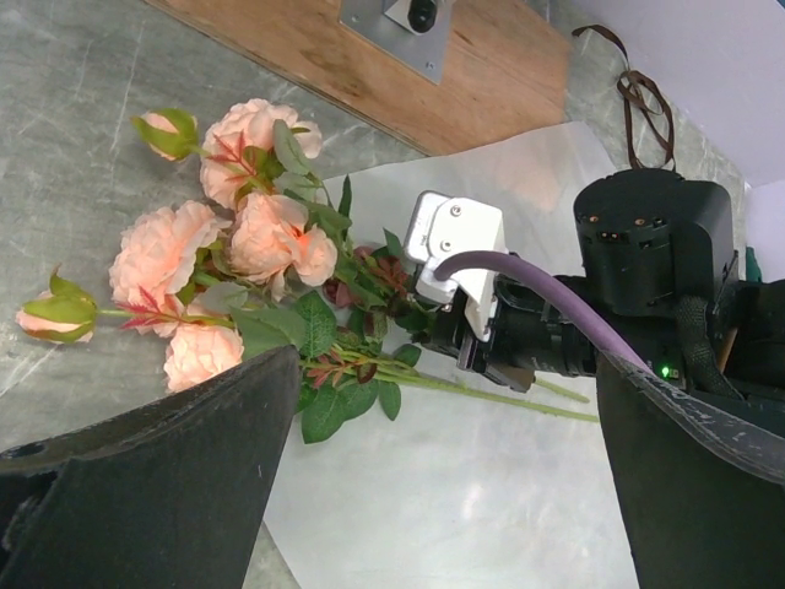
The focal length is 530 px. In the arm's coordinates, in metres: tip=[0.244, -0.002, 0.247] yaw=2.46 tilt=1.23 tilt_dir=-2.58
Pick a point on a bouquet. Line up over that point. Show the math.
Bouquet: at (239, 269)
Where the gripper would land: (200, 385)
Gap right in the image ≈ 0.000 m
Gap up in the image ≈ 0.065 m
Image right, in the arm's axes = (cos(yaw), sin(yaw)) = (cos(2.46), sin(2.46)) = (-0.777, 0.630)
Image up, in the arm's axes = (-sin(yaw), cos(yaw)) = (-0.630, -0.777)
Move = gap right × image right + gap up × image up = 0.000 × (-0.777, 0.630) + 0.065 × (-0.630, -0.777) = (-0.041, -0.051) m
Goal = tip + move = (0.244, -0.002) + (-0.041, -0.051) = (0.203, -0.053) m
Length of the move = √((-0.041)² + (-0.051)²) = 0.065 m
Lined up to begin with (within 0.02 m)? 0.065 ≥ 0.02, so no
